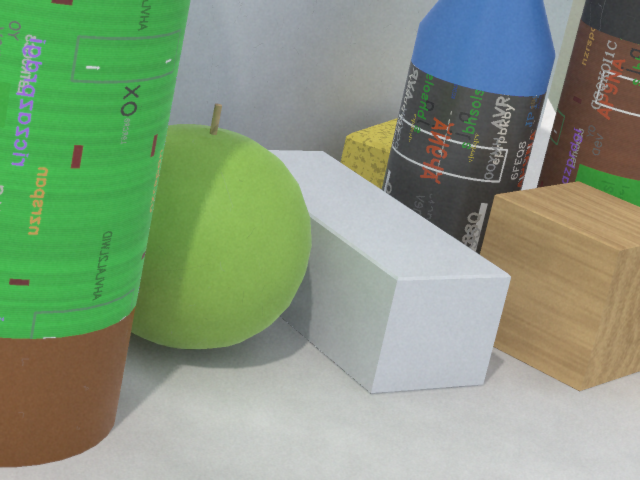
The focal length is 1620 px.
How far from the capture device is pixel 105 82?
42.4 centimetres

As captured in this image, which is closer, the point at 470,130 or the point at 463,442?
the point at 463,442

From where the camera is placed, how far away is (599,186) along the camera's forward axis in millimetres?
647

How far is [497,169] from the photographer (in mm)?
635

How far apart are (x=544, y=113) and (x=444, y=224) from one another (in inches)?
14.71

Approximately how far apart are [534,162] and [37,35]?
1.663 ft

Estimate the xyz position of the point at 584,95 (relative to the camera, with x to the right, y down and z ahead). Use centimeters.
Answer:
(10.5, -5.7, 64.5)

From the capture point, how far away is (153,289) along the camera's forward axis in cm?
51.9

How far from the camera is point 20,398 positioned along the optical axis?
1.471 ft

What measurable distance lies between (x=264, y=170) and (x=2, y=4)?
144 mm

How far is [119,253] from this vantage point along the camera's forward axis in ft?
1.485

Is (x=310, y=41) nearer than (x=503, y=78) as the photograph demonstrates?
No

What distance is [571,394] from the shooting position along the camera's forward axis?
0.588 m

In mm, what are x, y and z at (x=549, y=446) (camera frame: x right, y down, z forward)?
(77, 69, 542)

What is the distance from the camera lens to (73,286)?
443mm

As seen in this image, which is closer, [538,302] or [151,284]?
[151,284]

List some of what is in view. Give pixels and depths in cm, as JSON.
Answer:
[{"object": "cube", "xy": [568, 281], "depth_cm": 58.9}]

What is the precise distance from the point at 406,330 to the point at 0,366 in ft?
0.515
